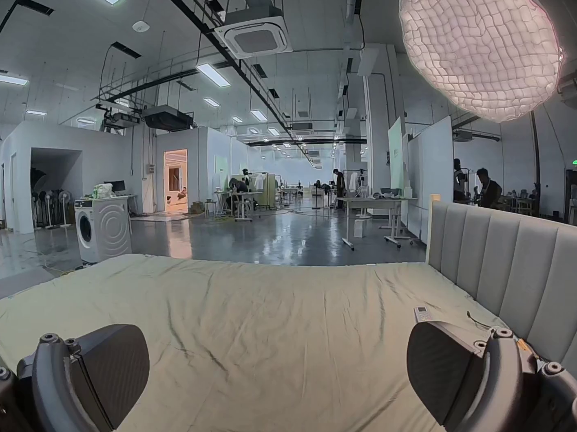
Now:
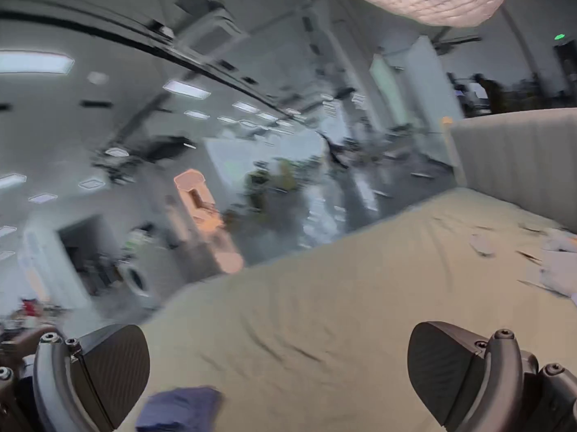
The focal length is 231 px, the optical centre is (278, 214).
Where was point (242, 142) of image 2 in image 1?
[240, 145]
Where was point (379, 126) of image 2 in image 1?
[372, 182]
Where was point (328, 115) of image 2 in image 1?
[330, 155]
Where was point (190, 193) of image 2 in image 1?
[171, 170]
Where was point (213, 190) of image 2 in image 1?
[193, 178]
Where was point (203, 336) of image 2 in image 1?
[125, 305]
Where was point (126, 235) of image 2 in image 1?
[95, 183]
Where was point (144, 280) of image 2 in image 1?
[93, 233]
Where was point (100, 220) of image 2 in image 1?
[76, 158]
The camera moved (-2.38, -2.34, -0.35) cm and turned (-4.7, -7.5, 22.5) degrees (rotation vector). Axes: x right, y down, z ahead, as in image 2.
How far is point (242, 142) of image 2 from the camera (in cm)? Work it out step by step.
Match in image 1: (240, 145)
Lens distortion: small
Corrected for the turn = (240, 145) rotated by (4.7, 7.5, -22.5) degrees = (242, 140)
Shift in y = 140 - 142 = -2 px, too small to triangulate
Depth: about 812.0 cm
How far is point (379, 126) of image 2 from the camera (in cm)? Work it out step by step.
Match in image 1: (372, 182)
Lens distortion: too large to triangulate
Depth: about 545.1 cm
